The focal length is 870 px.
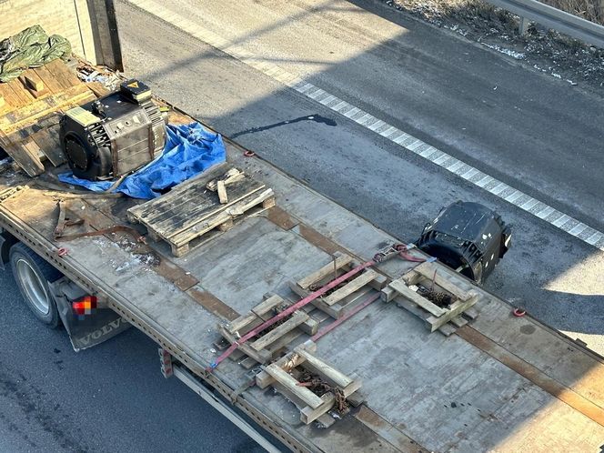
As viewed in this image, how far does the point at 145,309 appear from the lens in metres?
8.53

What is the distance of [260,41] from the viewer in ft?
52.3

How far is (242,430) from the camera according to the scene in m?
8.62

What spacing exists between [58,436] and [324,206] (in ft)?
12.3

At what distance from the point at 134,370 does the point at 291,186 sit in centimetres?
275

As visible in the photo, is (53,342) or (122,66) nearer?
(53,342)

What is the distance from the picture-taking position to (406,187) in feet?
41.7

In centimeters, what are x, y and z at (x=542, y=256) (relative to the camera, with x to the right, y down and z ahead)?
(320, 41, 1159)

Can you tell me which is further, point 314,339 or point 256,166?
point 256,166

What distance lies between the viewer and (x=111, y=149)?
9859mm

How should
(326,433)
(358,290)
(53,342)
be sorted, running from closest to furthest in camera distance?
(326,433) → (358,290) → (53,342)

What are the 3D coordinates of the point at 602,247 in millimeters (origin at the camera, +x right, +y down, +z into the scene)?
(4048, 288, 11734)

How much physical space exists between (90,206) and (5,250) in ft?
4.35

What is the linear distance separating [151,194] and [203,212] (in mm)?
908

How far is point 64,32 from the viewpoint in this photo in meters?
12.5

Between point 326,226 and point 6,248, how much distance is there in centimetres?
386

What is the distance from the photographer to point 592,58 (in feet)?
51.3

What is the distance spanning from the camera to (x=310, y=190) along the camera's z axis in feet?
32.7

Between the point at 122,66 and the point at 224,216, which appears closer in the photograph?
the point at 224,216

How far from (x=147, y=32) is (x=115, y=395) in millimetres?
8573

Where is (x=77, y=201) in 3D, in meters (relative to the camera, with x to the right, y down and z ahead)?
(-2.55, -0.28, 9.91)

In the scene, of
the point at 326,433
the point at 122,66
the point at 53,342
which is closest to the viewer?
the point at 326,433

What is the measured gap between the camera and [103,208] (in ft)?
32.3
